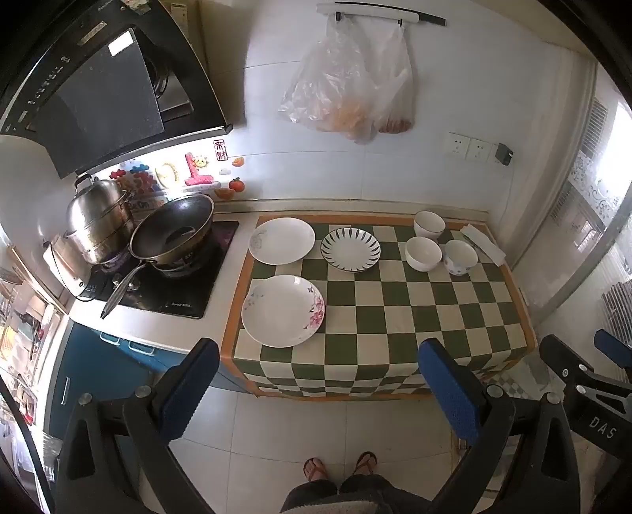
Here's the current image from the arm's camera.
1. Is the pink-flowered plate @ (283,310) or is the dark-rimmed bowl @ (429,224) the farther one from the camera?
a. the pink-flowered plate b. the dark-rimmed bowl
b. the dark-rimmed bowl
2. The pink-flowered plate @ (283,310) and the dark-rimmed bowl @ (429,224): distance?
a. 153 mm b. 79 mm c. 296 mm d. 573 mm
d. 573 mm
3. What is the distance between the camera and the black-striped plate @ (350,250)?
a. 411 mm b. 756 mm c. 224 mm d. 122 mm
b. 756 mm
4. Report the depth value at the plain white plate @ (281,240).
a. 793 mm b. 385 mm
a. 793 mm
5. The folded white cloth @ (484,243): less than 400 mm from camera?
a. No b. Yes
a. No
6. Depth-wise, how much farther is the white bowl @ (423,253) than the green-and-cream checkered cloth @ (395,316)?
a. 159 mm b. 110 mm c. 53 mm d. 77 mm
b. 110 mm
